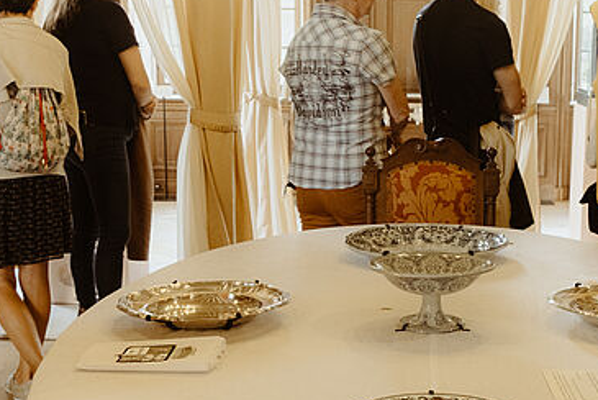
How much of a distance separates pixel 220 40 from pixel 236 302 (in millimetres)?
2645

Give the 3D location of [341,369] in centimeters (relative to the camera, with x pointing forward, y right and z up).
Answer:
(164, 7, -28)

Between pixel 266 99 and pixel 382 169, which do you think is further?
pixel 266 99

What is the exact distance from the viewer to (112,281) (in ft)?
13.4

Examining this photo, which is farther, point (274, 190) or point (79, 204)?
point (274, 190)

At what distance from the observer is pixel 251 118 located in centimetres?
504

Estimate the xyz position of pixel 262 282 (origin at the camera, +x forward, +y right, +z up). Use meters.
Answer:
(2.17, -0.08, -0.18)

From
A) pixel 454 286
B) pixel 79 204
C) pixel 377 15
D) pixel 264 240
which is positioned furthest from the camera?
pixel 377 15

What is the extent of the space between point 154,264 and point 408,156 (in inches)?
124

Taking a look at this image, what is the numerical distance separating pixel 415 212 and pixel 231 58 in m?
1.71

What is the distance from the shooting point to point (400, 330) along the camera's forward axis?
185cm

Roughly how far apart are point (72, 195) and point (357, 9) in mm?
1503

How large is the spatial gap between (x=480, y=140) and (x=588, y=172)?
130 centimetres

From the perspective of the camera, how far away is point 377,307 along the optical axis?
79.6 inches

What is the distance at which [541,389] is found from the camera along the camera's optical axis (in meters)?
1.51

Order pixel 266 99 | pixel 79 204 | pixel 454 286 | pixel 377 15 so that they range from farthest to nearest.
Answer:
pixel 377 15 > pixel 266 99 > pixel 79 204 > pixel 454 286

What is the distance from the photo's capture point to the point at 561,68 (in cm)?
763

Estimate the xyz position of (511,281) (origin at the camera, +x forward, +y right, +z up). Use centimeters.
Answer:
(223, 49, -19)

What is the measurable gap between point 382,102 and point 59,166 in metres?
1.13

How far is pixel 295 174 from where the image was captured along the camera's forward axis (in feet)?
11.5

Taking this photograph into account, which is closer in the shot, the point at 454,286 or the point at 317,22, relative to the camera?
the point at 454,286

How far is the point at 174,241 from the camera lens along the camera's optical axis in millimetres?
6781

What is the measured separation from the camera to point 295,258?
2.53 m
